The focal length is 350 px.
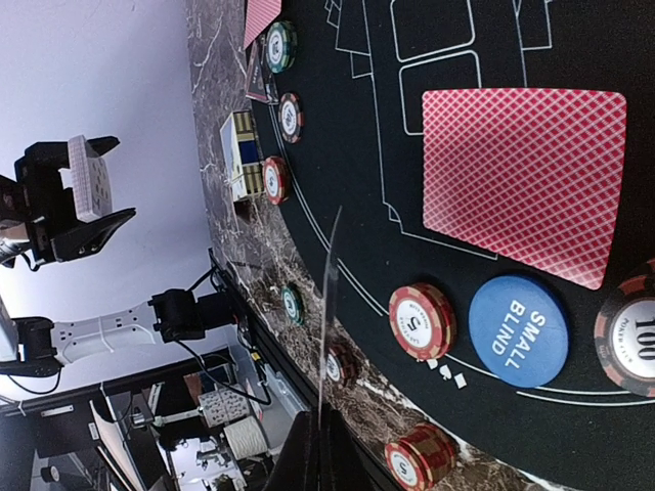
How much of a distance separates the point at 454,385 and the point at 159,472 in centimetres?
117.7

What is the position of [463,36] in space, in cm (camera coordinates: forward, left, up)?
(11.2, -5.7, 8.2)

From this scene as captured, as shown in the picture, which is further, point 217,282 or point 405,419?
point 217,282

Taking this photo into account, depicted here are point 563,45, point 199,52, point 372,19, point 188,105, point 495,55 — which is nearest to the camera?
point 563,45

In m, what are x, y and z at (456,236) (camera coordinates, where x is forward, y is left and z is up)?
(0.144, -0.060, 0.004)

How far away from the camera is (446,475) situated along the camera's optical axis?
0.183m

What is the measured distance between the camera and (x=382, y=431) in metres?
0.246

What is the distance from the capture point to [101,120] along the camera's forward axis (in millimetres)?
595

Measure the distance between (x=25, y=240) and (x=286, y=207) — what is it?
0.805 feet

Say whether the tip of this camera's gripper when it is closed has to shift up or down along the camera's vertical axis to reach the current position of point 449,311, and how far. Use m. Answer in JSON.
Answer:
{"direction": "up", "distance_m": 0.021}

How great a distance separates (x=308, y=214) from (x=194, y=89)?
0.484 meters

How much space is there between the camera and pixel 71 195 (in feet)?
0.929

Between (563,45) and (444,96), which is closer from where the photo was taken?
(563,45)

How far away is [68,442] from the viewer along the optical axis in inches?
29.22

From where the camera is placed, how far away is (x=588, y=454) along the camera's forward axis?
3.67 inches

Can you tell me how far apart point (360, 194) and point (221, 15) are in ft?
1.158

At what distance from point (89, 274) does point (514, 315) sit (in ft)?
2.622

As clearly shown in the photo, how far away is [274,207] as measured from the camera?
34.3cm

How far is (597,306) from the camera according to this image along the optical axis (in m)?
0.090

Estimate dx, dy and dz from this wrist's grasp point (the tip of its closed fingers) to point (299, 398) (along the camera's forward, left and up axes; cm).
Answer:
(32.7, 2.4, -14.3)

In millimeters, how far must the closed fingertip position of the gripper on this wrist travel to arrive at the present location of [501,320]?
83

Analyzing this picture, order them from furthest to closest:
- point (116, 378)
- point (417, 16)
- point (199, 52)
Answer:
point (116, 378), point (199, 52), point (417, 16)

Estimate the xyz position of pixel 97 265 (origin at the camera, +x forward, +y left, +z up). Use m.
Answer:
(0.669, 0.486, -0.043)

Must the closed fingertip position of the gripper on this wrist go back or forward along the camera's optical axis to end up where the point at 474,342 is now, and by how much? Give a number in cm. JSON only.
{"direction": "forward", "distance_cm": 4.8}

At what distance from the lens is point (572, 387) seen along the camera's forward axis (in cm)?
10.1

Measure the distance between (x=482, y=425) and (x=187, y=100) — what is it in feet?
2.439

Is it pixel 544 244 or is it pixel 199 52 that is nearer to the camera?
pixel 544 244
